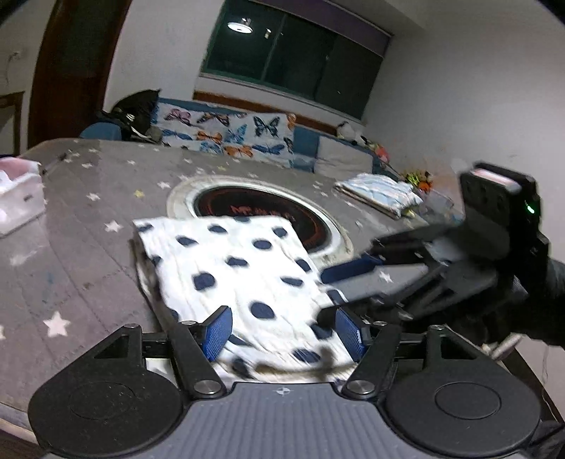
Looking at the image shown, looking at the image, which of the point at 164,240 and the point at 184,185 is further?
the point at 184,185

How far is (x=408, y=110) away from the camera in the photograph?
232.8cm

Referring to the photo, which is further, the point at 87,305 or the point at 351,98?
the point at 351,98

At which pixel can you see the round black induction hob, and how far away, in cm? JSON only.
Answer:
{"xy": [314, 226], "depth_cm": 45.7}

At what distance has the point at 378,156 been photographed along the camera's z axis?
249.2cm

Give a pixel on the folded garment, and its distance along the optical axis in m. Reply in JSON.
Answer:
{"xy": [244, 272], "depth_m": 0.223}

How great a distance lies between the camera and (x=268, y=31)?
2.13 meters

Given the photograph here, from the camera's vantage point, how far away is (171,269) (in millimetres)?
189

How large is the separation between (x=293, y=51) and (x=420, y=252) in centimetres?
307.6

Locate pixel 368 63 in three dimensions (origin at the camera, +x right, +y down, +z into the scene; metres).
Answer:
(1.067, -2.338, 2.612)

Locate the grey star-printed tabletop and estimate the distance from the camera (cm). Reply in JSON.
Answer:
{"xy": [81, 254], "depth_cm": 21.5}

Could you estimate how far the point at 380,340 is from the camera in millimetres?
90

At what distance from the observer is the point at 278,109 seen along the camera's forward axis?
2455 mm

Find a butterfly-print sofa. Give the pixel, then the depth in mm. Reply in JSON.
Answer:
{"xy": [233, 136], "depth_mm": 1855}

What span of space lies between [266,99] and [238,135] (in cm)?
85.9

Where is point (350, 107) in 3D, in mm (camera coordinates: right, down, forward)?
(838, -1783, 2926)

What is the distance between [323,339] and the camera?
0.590ft

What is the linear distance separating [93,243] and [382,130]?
3.13m

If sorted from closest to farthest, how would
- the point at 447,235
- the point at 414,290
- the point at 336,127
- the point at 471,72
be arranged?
the point at 414,290 < the point at 447,235 < the point at 471,72 < the point at 336,127

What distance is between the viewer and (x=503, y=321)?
0.18 meters

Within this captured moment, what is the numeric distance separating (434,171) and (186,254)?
8.090ft

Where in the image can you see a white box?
(19,196)
